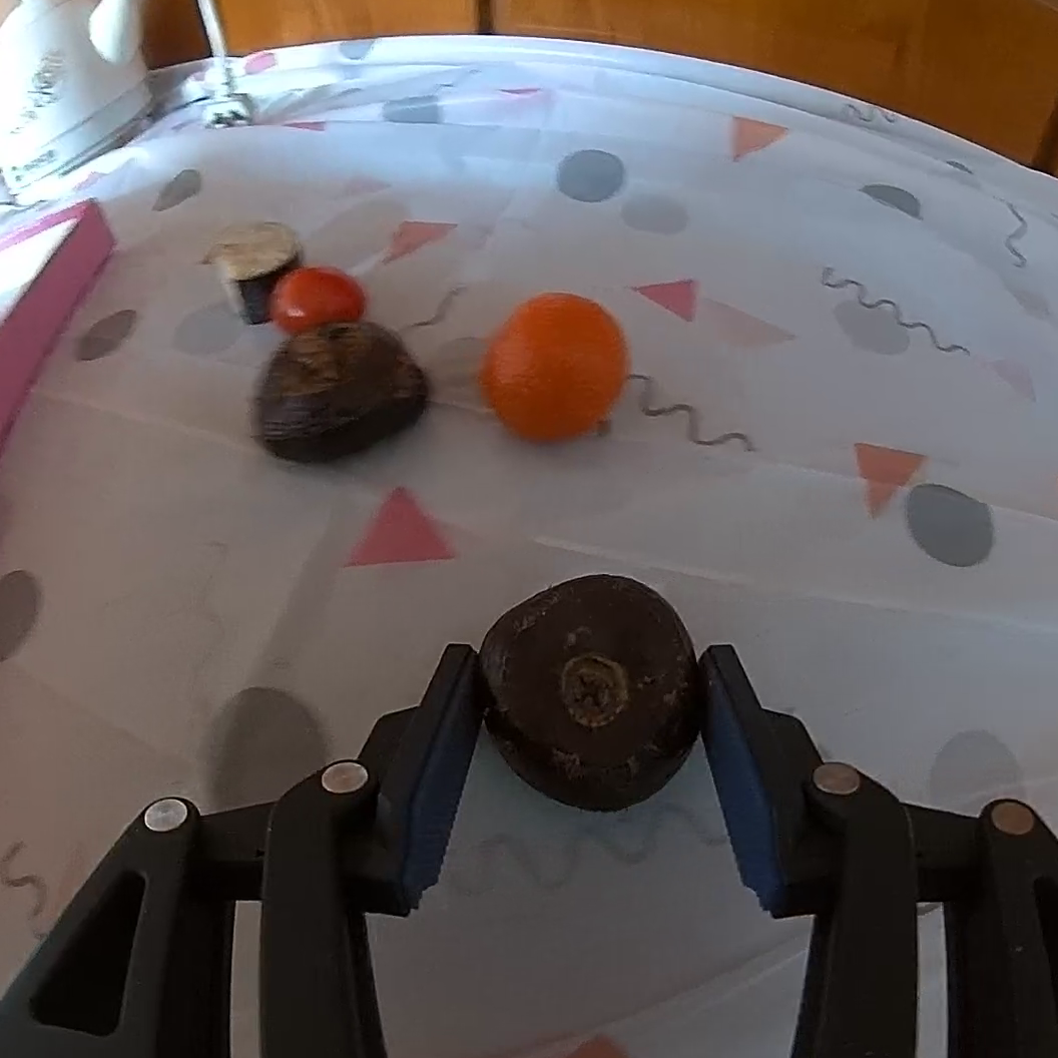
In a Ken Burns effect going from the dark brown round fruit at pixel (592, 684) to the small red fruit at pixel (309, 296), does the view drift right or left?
left
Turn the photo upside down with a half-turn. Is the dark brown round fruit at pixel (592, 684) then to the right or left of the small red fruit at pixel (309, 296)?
left
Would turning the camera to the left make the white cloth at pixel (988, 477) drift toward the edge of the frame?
yes
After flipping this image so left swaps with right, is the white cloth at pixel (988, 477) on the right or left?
left
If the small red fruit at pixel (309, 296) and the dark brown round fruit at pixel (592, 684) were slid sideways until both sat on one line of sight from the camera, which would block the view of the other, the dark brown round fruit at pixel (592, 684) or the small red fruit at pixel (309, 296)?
the dark brown round fruit
